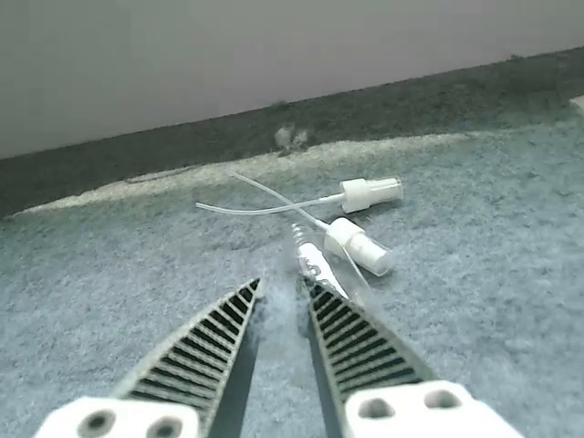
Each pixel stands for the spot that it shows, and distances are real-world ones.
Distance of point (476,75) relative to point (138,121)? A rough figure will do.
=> Straight-line distance, point (138,121) to point (476,75): 0.36 m.
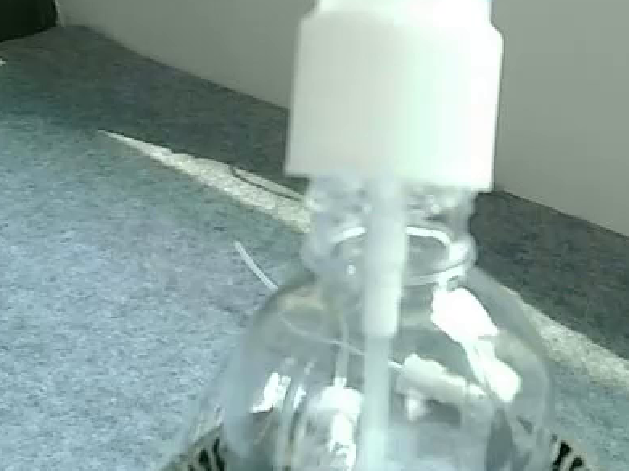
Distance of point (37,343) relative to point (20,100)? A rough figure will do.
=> Straight-line distance, point (20,100) to point (37,343): 0.29 m.
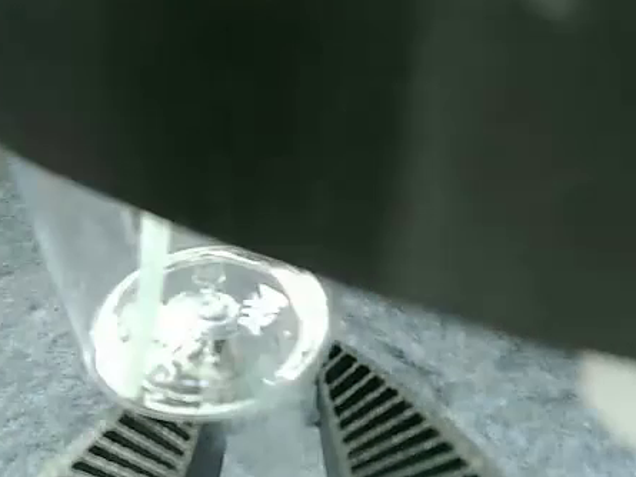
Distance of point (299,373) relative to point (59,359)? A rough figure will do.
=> Straight-line distance, point (59,359) to point (299,373): 0.18 m.
